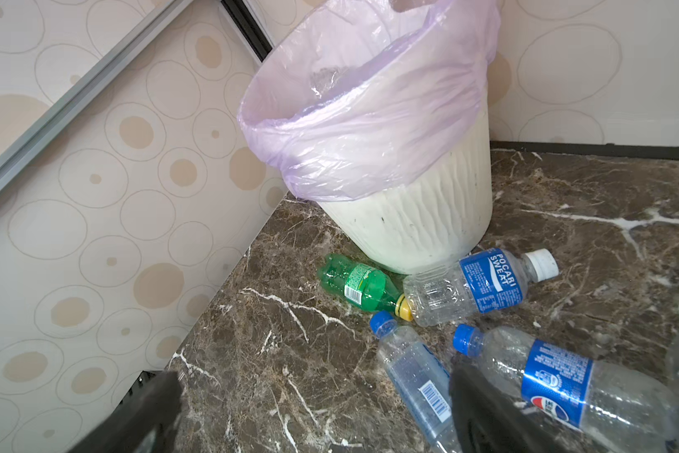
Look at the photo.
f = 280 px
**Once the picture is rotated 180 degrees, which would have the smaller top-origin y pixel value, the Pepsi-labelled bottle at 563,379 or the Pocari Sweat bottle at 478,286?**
the Pepsi-labelled bottle

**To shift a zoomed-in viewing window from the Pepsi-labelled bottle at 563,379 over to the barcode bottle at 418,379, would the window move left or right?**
left

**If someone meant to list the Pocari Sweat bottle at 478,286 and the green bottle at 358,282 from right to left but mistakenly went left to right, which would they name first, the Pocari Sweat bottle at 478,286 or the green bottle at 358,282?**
the green bottle

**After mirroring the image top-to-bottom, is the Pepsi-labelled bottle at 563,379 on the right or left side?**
right

